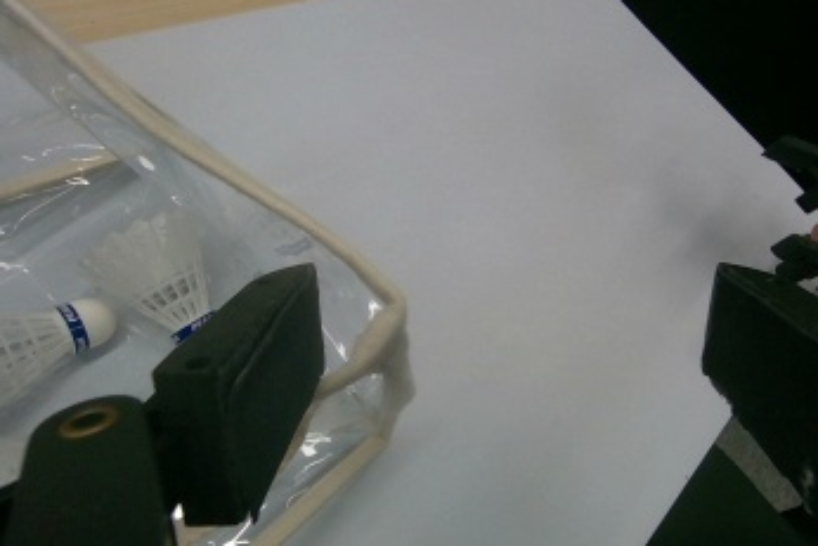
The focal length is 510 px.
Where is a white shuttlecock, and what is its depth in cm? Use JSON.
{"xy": [145, 263], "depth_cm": 29.2}
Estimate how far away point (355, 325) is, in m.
0.33
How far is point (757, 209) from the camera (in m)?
0.55
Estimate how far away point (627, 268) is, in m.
0.44
